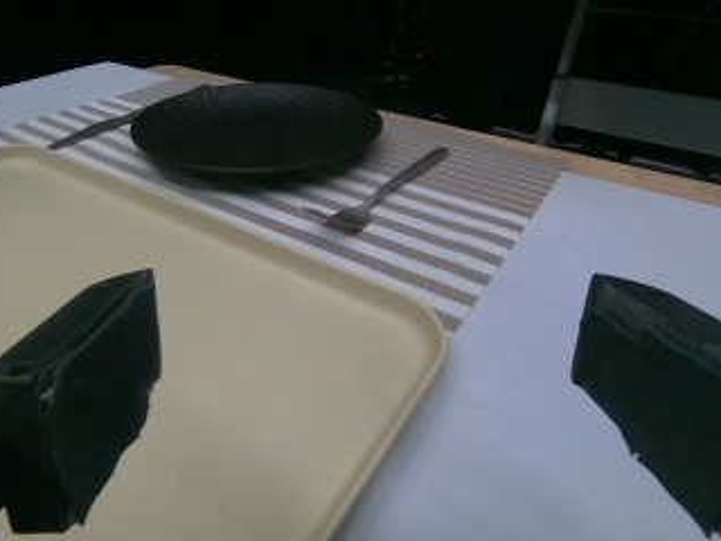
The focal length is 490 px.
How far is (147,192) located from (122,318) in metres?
0.27

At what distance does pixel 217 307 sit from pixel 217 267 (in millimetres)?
35

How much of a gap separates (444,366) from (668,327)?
0.512 feet

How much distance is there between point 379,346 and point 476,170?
225 millimetres

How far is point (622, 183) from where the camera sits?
1.324 feet

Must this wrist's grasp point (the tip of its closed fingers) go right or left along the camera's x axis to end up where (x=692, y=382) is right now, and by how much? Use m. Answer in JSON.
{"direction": "right", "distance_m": 0.046}

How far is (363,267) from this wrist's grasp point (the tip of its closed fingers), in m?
0.17

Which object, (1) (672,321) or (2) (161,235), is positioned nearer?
(1) (672,321)

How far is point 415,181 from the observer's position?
14.94 inches

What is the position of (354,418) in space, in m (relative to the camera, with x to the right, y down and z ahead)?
(-0.003, 0.059, 0.197)

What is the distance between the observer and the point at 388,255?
0.971ft

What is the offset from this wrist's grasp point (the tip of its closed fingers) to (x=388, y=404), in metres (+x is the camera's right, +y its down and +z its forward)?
(0.013, 0.049, 0.091)

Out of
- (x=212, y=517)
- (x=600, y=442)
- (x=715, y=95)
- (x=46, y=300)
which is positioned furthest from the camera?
(x=715, y=95)

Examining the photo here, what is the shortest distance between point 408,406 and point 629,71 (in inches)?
67.19

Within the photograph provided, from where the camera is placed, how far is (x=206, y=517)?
16.0 centimetres

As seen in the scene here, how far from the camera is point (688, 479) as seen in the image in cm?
7.2

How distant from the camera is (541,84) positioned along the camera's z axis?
1.65m

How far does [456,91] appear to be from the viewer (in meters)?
1.82

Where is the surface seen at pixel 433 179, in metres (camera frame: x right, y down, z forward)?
(0.055, -0.070, 0.384)

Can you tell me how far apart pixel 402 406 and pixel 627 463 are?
8.6 cm

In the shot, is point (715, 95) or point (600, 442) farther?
point (715, 95)

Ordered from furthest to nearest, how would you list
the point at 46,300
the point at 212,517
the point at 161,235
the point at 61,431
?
1. the point at 161,235
2. the point at 46,300
3. the point at 212,517
4. the point at 61,431

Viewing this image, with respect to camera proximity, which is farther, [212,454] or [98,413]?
[212,454]

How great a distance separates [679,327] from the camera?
0.07 m

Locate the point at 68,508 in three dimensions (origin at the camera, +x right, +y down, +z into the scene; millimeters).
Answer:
(-39, 31, 61)

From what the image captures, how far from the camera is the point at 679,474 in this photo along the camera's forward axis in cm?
7.3

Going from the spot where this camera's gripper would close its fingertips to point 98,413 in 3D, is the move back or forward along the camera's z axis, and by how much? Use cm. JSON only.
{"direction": "back", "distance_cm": 4.7}
